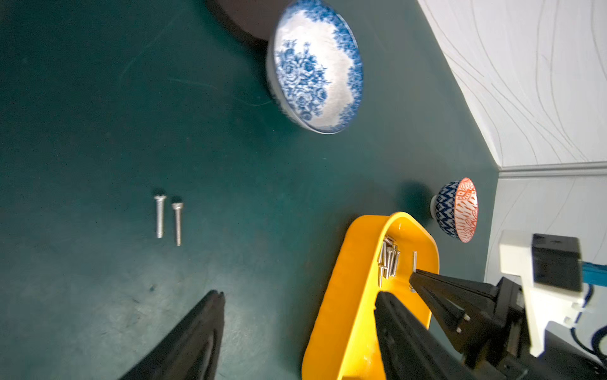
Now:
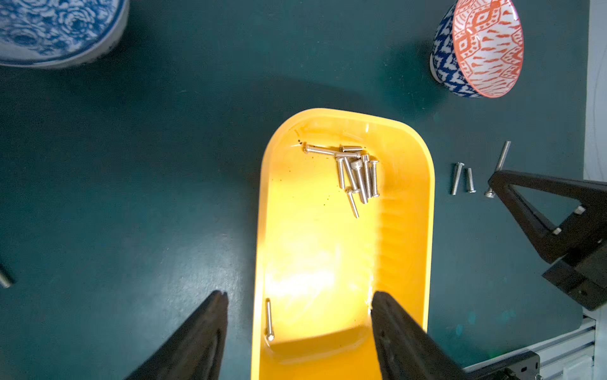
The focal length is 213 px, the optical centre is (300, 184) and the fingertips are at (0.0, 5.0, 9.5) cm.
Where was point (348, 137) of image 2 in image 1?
[393, 231]
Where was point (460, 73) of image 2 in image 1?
[453, 221]
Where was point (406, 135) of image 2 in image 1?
[432, 244]
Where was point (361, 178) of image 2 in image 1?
[389, 260]
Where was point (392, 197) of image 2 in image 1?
[402, 280]
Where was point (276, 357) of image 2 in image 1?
out of view
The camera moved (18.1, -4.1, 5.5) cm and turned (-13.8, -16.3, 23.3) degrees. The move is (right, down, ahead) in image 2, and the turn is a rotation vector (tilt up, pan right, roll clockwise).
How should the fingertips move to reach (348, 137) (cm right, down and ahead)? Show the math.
Match in image 1: (393, 231)
Lens distortion: small
Corrected for the turn = (393, 231) rotated by (13.8, 16.3, -23.3) degrees = (479, 122)
Shift in x = 479 − 348 = 131 px
Pixels from centre = 479 − 300 = 179 px
Depth = (focal length × move right − pixels from centre × move ahead) / shift = (213 × 18.1 − 179 × 5.5) / 131 = (3855.3 − 984.5) / 131 = 2870.8 / 131 = 21.9 cm
Right of the camera ≈ 4.9 cm
Down from the camera ≈ -4.5 cm
Offset = (right, down, depth) − fingertips = (4.9, -4.5, 21.9) − (0.0, 5.0, 9.5) = (4.9, -9.5, 12.4) cm
Between the fingers? no
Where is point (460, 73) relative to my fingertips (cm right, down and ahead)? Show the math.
Match in image 1: (453, 221)
Lens distortion: small
Corrected for the turn = (453, 221) rotated by (13.8, 16.3, -23.3) degrees = (569, 73)
Shift in x = 569 − 460 = 109 px
Pixels from centre = 569 − 300 = 269 px
Depth = (focal length × move right − pixels from centre × move ahead) / shift = (213 × 18.1 − 269 × 5.5) / 109 = (3855.3 − 1479.5) / 109 = 2375.8 / 109 = 21.8 cm
Right of the camera ≈ 16.5 cm
Down from the camera ≈ -10.7 cm
Offset = (right, down, depth) − fingertips = (16.5, -10.7, 21.8) − (0.0, 5.0, 9.5) = (16.5, -15.7, 12.3) cm
Between the fingers? no
